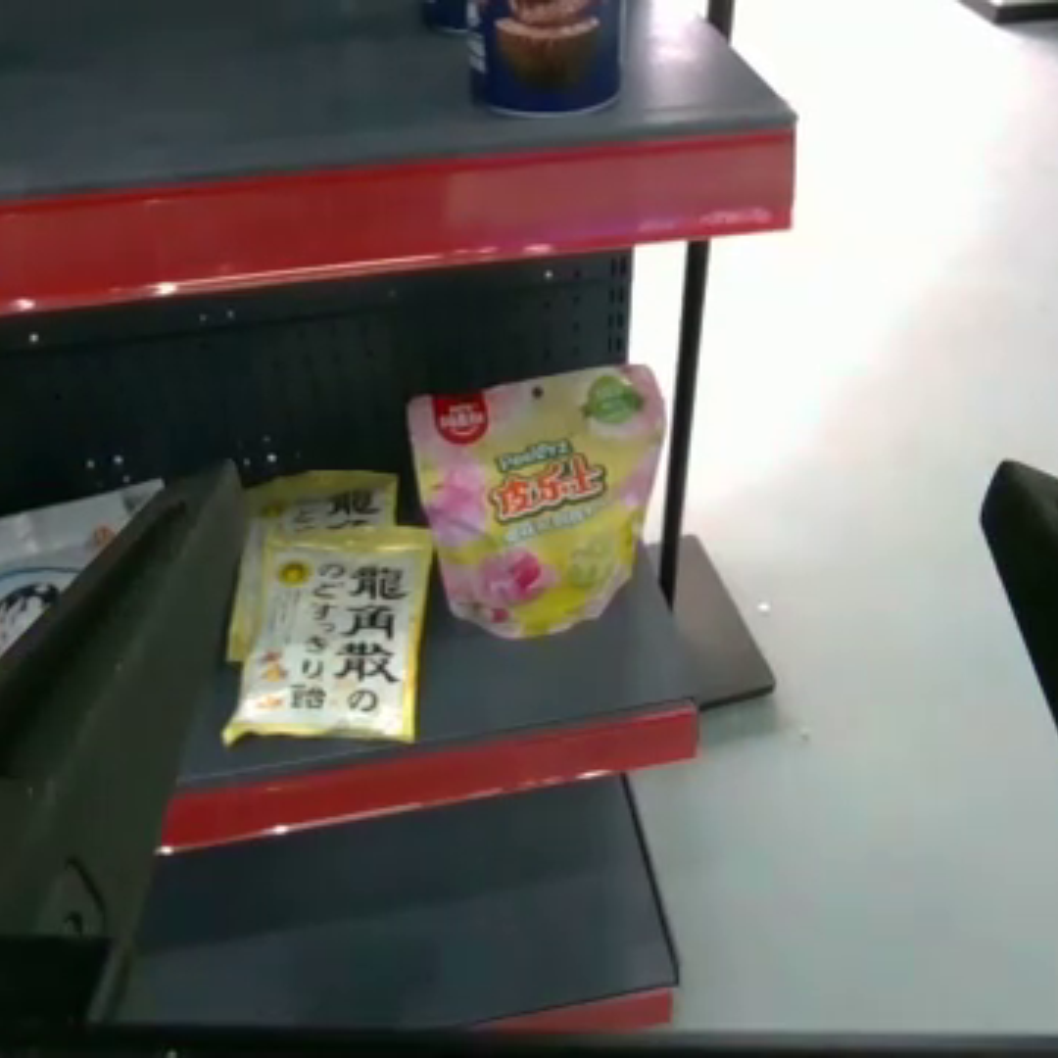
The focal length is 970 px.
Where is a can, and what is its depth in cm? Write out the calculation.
Pixel: (533, 45)
Endpoints: (471, 58), (621, 58)
Apparent size = 621 − 471 = 150 px
Real size ≈ 6.1 cm
Depth = focal length × real size ÷ apparent size = 970 × 6.1 ÷ 150 = 39.4 cm
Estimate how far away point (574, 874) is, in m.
1.058
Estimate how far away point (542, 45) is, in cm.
37.7
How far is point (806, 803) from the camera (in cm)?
129.8
